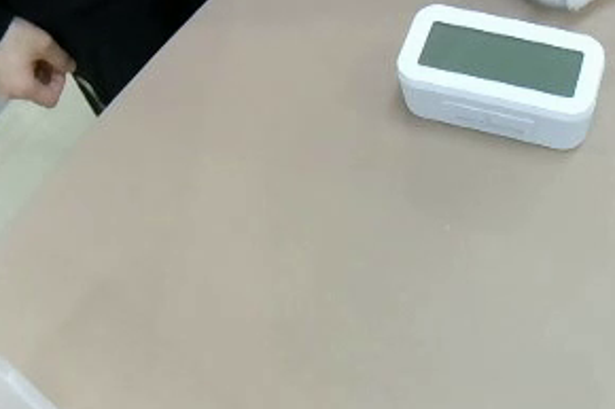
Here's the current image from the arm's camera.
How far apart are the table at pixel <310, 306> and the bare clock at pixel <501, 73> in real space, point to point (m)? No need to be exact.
0.20 metres.
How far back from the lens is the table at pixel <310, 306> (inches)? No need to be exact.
20 inches.
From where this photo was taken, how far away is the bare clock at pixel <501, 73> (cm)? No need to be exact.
50 centimetres.
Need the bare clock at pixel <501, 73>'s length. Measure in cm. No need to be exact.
13 centimetres.
